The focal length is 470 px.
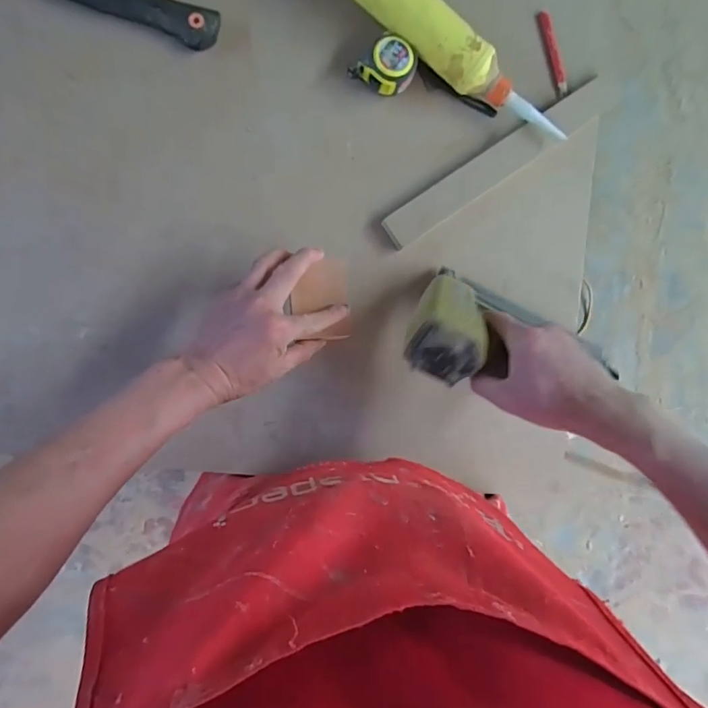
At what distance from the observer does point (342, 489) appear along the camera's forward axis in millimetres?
293

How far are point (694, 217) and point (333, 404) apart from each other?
5.118 ft

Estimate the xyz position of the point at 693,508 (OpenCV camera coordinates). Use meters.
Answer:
(0.242, 0.110, 0.337)

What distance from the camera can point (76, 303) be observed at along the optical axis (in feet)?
1.577

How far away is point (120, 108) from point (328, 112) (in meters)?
0.214

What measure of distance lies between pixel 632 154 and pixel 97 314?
5.218 feet

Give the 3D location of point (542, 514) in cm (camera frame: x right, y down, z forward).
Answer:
(57.1, 48.5, 143.3)

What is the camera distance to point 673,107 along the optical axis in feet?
5.045

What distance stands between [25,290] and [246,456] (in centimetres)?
27.8

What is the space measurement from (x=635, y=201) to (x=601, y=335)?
436 mm

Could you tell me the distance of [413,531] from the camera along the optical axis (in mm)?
263

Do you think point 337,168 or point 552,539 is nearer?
point 337,168

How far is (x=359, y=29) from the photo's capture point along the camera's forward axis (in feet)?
1.732

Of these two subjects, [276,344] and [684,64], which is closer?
[276,344]

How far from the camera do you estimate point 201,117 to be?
497 mm

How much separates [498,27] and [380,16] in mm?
237

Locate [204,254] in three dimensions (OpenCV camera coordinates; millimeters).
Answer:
(-160, -106, 506)

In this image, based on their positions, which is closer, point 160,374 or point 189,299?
point 160,374

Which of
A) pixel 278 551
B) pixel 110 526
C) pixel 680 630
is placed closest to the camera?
pixel 278 551

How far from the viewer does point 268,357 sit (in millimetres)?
402

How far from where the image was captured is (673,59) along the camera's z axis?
1.557 metres

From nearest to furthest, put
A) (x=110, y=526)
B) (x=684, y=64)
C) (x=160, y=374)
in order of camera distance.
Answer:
1. (x=160, y=374)
2. (x=110, y=526)
3. (x=684, y=64)

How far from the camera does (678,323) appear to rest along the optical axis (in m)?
1.482
